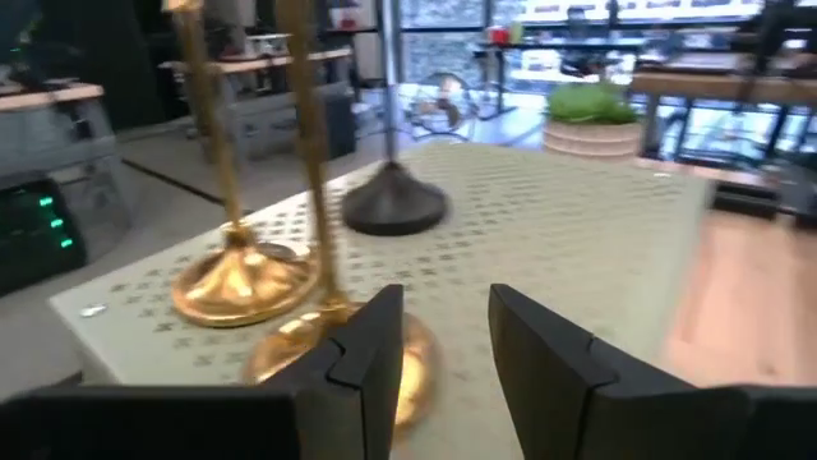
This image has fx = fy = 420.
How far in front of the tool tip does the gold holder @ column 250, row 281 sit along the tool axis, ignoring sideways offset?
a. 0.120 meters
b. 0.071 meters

b.

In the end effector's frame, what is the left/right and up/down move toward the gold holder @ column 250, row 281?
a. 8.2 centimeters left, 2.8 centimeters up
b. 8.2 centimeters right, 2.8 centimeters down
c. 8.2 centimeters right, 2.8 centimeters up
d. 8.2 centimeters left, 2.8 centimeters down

d.

